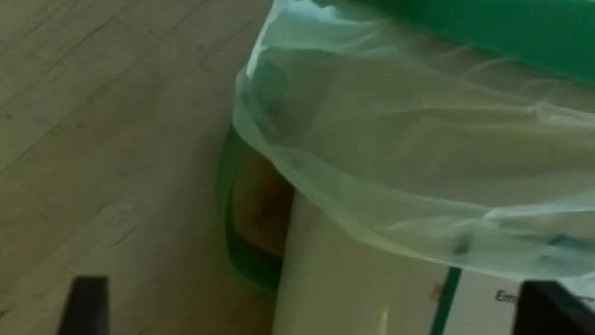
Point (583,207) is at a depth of 0.245 meters.
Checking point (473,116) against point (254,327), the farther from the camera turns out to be point (254,327).
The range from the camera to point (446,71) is 0.232 meters.
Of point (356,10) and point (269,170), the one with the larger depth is point (269,170).
